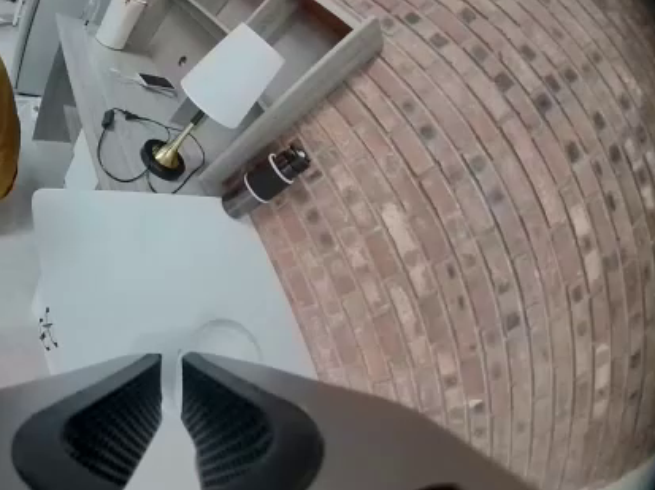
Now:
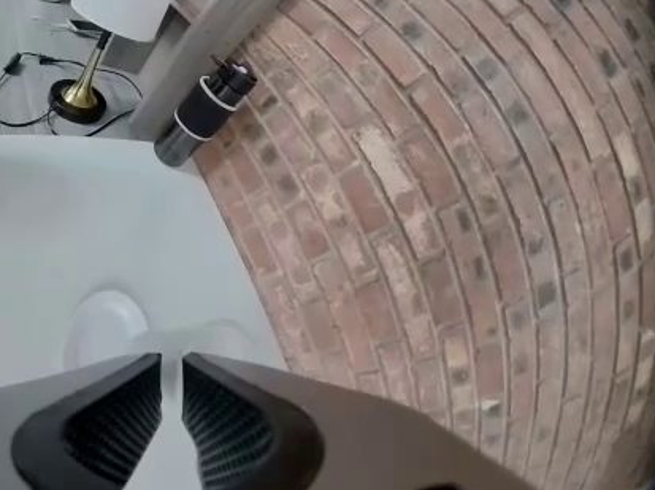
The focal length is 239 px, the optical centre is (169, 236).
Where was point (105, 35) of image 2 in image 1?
[200, 114]
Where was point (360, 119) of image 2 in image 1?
[383, 197]
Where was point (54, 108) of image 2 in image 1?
[149, 167]
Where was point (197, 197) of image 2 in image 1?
[251, 243]
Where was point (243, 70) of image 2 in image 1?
[302, 154]
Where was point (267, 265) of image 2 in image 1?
[306, 299]
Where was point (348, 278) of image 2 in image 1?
[368, 310]
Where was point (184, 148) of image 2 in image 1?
[247, 206]
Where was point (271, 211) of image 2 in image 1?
[312, 258]
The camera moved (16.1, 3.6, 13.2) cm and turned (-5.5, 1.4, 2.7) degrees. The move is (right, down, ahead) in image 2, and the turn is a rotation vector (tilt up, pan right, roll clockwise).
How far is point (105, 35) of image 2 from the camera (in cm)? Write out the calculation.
Same point in image 1: (200, 114)
Lens distortion: too large to triangulate
Depth ~ 35.5 cm
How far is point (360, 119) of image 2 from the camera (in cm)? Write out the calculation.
Same point in image 1: (383, 197)
Lens distortion: too large to triangulate
Depth ~ 30.9 cm
